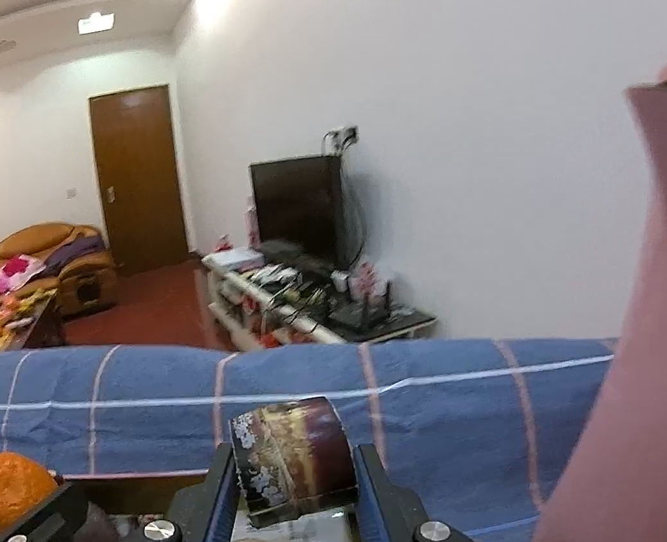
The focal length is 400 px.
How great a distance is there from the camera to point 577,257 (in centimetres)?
83.7

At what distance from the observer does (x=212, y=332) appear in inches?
94.47

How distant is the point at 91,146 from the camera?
3490 millimetres

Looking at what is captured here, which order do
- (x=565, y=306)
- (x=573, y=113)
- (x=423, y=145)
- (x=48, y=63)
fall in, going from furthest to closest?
(x=48, y=63) → (x=423, y=145) → (x=565, y=306) → (x=573, y=113)

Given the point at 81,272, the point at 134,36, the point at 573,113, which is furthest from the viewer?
the point at 134,36

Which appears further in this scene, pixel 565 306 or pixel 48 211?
pixel 48 211

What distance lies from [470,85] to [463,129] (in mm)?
138

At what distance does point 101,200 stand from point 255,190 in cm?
259.9

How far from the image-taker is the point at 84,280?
2742 millimetres

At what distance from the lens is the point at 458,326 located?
1.23 metres

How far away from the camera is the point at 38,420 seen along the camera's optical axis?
0.20 meters

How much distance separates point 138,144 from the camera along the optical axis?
377.3 cm

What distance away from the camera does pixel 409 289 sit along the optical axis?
1.41m

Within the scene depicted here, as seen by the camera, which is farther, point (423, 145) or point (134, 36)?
point (134, 36)

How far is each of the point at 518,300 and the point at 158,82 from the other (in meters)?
4.27

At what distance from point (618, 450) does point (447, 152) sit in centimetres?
115.3

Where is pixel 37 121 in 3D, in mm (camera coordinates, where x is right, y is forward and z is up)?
(-2954, 3092, 1771)

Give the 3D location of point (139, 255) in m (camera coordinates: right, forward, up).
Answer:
(-2.093, 3.971, 0.236)

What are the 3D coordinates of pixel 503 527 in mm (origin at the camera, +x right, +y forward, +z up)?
(95, 162, -127)

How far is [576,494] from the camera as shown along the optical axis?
0.416 ft

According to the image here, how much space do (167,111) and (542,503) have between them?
15.115 feet

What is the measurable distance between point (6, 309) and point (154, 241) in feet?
8.48

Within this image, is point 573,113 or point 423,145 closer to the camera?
point 573,113
